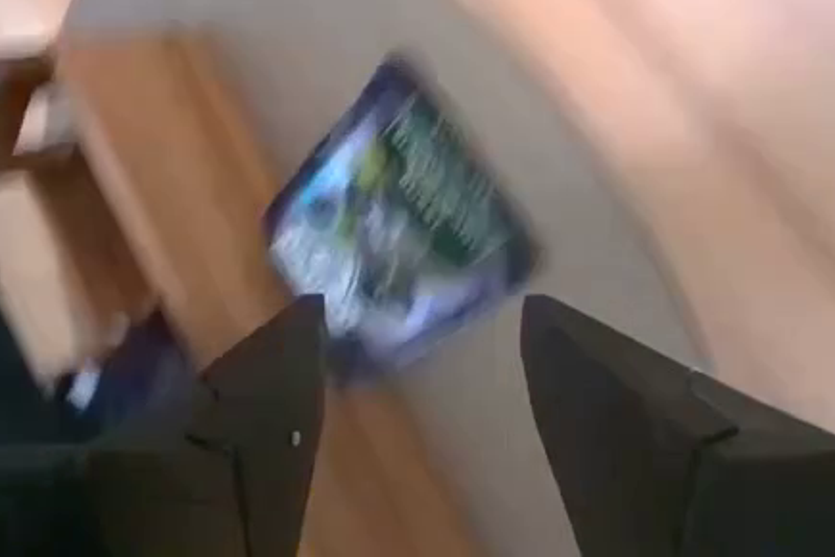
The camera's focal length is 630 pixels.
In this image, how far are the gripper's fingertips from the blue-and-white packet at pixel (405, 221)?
about 5.7 cm

